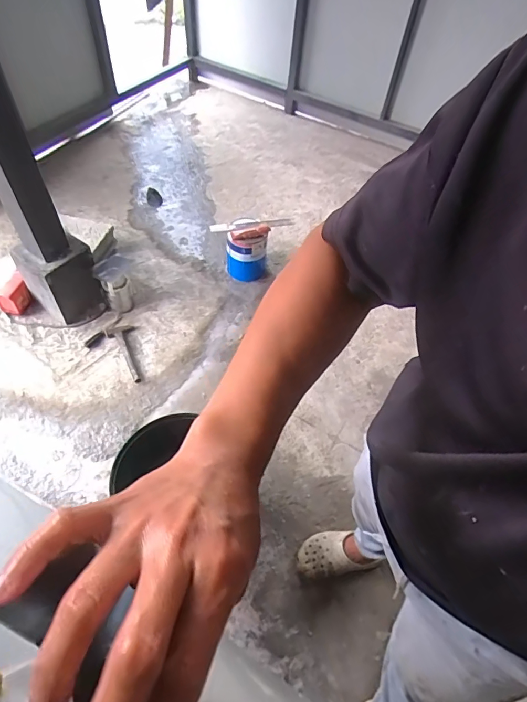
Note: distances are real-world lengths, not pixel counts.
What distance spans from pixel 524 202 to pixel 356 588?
114.0cm

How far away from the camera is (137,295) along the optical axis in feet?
5.360

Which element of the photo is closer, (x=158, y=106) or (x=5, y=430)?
(x=5, y=430)

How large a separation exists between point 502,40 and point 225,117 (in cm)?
150.4

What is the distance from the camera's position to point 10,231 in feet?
5.718

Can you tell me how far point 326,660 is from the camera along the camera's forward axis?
100.0cm

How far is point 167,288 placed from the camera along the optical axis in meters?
1.614

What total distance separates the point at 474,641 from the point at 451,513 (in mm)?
251

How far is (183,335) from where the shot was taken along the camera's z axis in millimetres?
1520

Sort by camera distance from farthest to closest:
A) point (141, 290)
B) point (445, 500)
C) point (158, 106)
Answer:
point (158, 106)
point (141, 290)
point (445, 500)

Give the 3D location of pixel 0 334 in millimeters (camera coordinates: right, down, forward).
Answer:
(-919, -56, 1463)

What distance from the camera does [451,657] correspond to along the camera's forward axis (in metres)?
0.506

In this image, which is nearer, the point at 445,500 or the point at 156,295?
the point at 445,500

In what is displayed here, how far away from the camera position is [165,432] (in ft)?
3.202

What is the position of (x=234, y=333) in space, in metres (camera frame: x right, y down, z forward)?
(-0.108, -0.066, 1.580)

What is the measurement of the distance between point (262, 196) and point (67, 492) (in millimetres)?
1554

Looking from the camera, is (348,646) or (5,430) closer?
(348,646)

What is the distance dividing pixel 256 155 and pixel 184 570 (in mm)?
2386

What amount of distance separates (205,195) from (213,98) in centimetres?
95.8

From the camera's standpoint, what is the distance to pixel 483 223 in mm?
235

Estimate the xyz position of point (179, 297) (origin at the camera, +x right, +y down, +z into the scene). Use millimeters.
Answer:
(-326, -206, 1622)

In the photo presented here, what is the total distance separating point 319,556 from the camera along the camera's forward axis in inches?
42.85

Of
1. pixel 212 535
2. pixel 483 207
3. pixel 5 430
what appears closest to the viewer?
pixel 212 535
